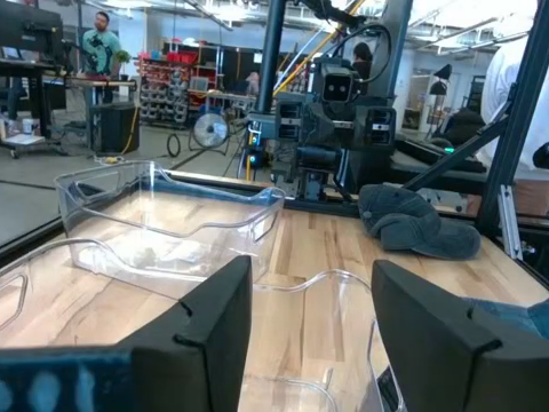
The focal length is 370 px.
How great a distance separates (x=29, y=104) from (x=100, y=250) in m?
4.173

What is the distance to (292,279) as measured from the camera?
0.477m

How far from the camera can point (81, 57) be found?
4079mm

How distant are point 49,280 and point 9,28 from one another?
4.143 metres

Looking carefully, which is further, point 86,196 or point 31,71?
point 31,71

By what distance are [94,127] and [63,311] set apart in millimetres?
3946

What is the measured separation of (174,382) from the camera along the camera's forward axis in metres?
0.046

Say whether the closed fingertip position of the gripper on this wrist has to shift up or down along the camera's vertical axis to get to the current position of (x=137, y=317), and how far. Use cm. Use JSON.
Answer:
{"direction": "down", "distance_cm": 9.4}

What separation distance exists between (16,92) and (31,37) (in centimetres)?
54.9

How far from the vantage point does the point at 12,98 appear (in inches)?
144.29

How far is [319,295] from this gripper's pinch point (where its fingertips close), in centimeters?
35.2

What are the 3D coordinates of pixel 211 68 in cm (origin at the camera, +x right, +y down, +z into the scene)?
(-77.2, -168.3, 455.8)

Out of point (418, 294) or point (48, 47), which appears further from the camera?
point (48, 47)

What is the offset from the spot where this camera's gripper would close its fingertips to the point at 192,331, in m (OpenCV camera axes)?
(-0.027, 0.001, -0.046)

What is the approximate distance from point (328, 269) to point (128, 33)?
4.910 m

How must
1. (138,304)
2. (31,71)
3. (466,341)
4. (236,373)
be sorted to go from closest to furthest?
1. (466,341)
2. (236,373)
3. (138,304)
4. (31,71)

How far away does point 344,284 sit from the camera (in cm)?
47.8

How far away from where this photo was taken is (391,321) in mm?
91

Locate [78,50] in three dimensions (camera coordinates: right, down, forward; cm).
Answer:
(-211.3, -167.0, 403.3)

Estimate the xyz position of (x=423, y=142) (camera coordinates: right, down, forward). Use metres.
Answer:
(0.462, -0.196, 1.135)

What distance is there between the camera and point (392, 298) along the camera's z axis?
90 millimetres

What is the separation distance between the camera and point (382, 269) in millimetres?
98

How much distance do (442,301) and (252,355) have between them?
297mm

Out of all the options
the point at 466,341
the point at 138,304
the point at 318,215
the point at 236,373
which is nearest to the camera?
the point at 466,341

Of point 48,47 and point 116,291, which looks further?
point 48,47

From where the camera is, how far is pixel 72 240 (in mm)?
509

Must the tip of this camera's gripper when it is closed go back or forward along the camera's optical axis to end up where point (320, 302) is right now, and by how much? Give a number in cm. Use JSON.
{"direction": "forward", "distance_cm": 32.5}
